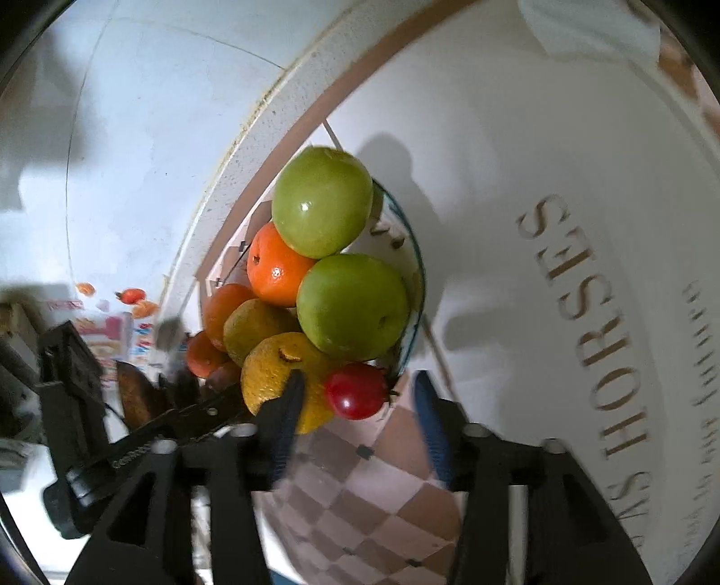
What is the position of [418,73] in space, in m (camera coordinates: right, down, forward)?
(0.048, -0.188, 0.162)

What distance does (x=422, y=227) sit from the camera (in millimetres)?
166

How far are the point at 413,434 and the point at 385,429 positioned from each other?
0.02 meters

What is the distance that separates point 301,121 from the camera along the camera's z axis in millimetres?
228

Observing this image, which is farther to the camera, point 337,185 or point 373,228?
point 373,228

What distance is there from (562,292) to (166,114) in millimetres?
328

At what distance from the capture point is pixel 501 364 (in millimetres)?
136

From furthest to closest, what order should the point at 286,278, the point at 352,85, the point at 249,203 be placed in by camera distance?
the point at 249,203 > the point at 352,85 > the point at 286,278

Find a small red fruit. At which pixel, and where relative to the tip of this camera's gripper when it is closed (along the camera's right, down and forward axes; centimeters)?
(356, 390), offset (-0.2, 0.3, -0.3)

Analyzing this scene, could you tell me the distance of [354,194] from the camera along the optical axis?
124 millimetres

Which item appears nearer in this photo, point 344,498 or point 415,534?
point 415,534

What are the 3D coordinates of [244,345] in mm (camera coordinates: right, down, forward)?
(-77, 26, 176)

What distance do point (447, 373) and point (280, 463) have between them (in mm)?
114

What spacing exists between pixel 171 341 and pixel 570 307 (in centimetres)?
71.2

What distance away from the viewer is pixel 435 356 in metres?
0.16

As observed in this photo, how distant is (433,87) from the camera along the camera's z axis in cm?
15.5

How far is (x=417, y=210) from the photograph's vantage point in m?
0.17

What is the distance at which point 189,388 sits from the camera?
1.485 feet
